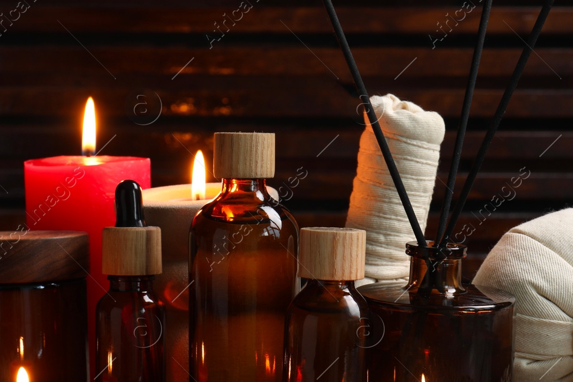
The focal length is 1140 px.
Operator: The red pillar candle at column 82, row 200 or the point at column 316, row 355, which one's closer?
Robot: The point at column 316, row 355
Operator: If I'm looking through this camera, how far away is the amber bottle with wooden cap at column 240, row 288?
Robot: Approx. 18.2 inches
Operator: So how far away from us is the black reed stick at column 363, row 94 in this picture?
Robot: Approx. 18.1 inches
Operator: Compute the depth of the wrapped cloth bundle at column 380, row 189 in camera coordinates.
Robot: Approx. 20.2 inches
Operator: What's the camera depth reading for the point at column 258, row 274?
Robot: Approx. 18.3 inches
Operator: If I'm looking through this camera, how far away is the point at column 441, row 290?
Robot: Approx. 17.9 inches
